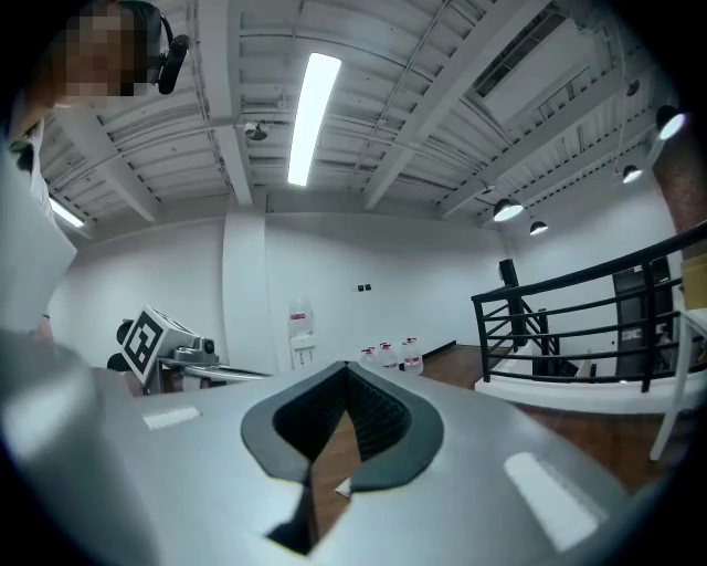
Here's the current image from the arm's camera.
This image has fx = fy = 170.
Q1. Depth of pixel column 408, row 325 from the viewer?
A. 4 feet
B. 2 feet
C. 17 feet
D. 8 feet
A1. D

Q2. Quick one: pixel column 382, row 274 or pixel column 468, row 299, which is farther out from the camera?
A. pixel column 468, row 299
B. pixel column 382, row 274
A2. A

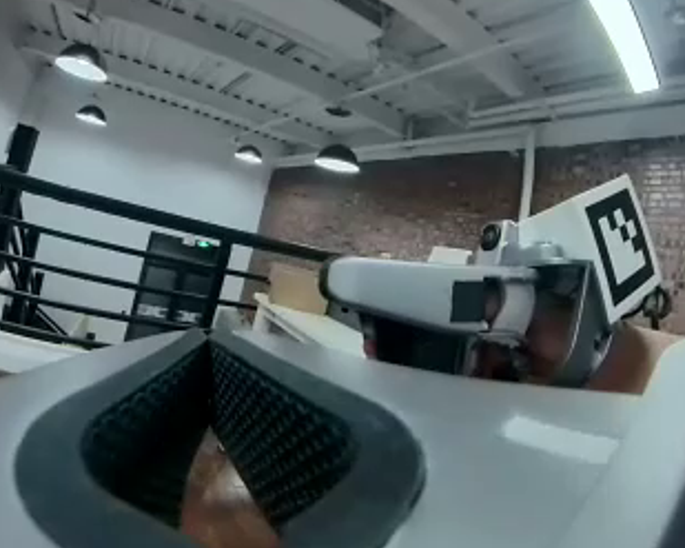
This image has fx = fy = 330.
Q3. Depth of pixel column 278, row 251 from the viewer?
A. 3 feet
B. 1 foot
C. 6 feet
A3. C

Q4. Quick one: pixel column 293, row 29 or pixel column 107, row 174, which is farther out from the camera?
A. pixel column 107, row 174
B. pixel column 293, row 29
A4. A

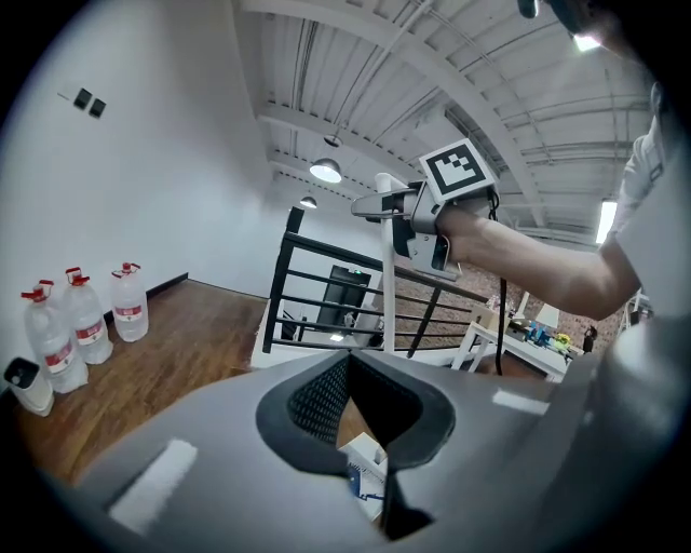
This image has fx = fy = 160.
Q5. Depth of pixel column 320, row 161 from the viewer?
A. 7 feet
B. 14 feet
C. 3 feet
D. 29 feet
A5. A

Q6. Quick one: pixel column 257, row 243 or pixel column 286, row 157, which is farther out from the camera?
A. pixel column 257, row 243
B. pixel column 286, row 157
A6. A

